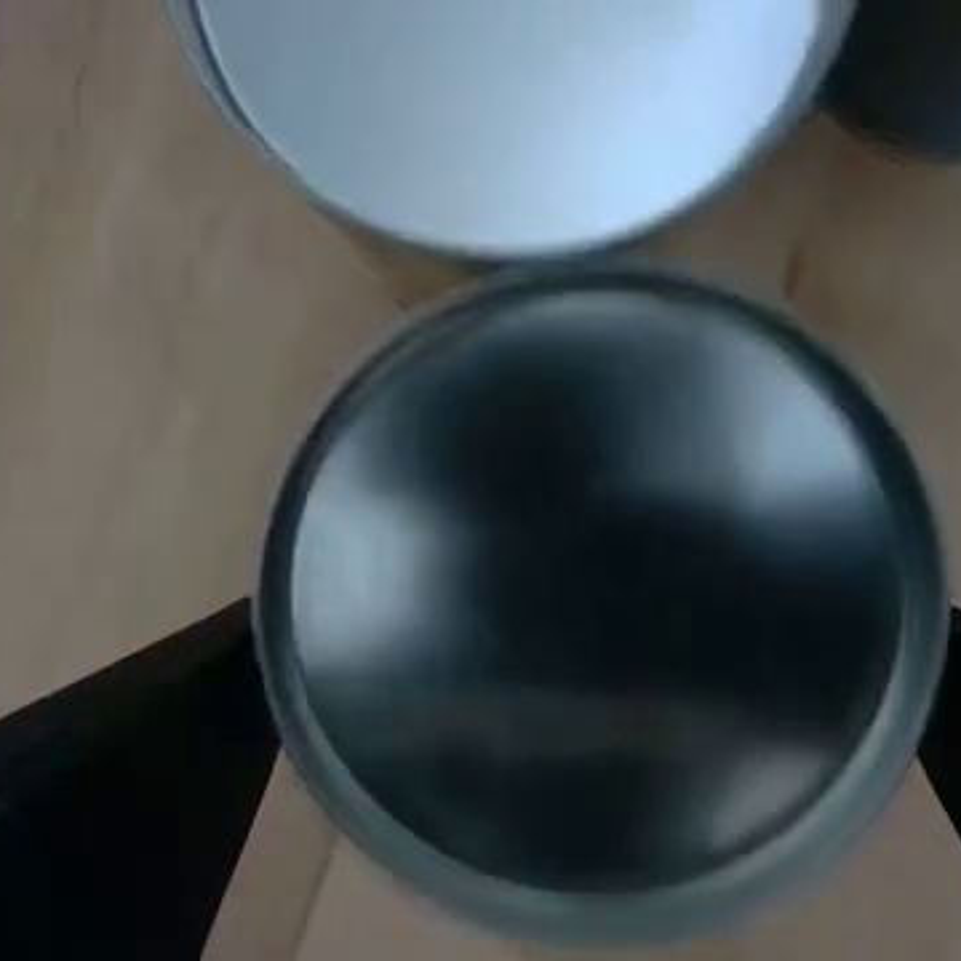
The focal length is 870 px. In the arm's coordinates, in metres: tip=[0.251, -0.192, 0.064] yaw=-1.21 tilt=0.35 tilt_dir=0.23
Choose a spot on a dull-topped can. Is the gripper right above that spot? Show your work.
Dull-topped can: pixel (601, 601)
Where the gripper would land: (605, 639)
Offset right in the picture: about -0.004 m
Offset up in the picture: about 0.009 m
Picture right, in the arm's axes = (cos(yaw), sin(yaw)) = (cos(-1.21), sin(-1.21)) = (0.353, -0.936)
Picture up, in the arm's axes = (-sin(yaw), cos(yaw)) = (0.936, 0.353)
Move = offset right * picture right + offset up * picture up = -0.004 * (0.353, -0.936) + 0.009 * (0.936, 0.353) = (0.007, 0.007) m
Target = tip + move = (0.251, -0.192) + (0.007, 0.007) = (0.258, -0.185) m
Length of the move = sqrt(0.007^2 + 0.007^2) = 0.010 m
Lined up (within 0.02 m)? 0.010 < 0.02, so yes
